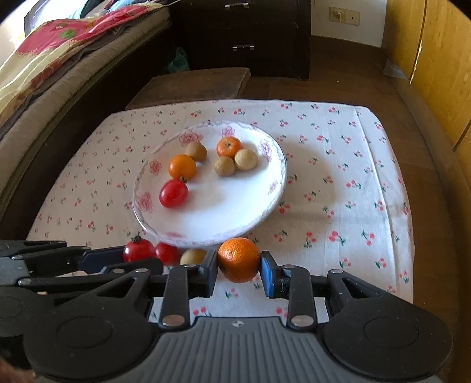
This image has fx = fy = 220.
A robot ignoring depth compares the image sizes of the red tomato at (174, 192) and the dark drawer chest. Would it overestimate or underestimate the true size of the dark drawer chest relative to the red tomato at (174, 192)? Underestimate
With the origin at the dark drawer chest and x increasing to the left in the image, is the red tomato at (174, 192)'s x coordinate negative or positive? Positive
Sorting items by how far they are from the camera, closest first, does the dark drawer chest come after the small orange at (238, 255)? Yes
If paint floods the photo upward from the bottom, does the dark drawer chest stay clear of it longer than the red tomato at (174, 192)? Yes
Does moving the red tomato at (174, 192) rightward, as the camera sees it, eat into the gap between it and the dark drawer chest? Yes
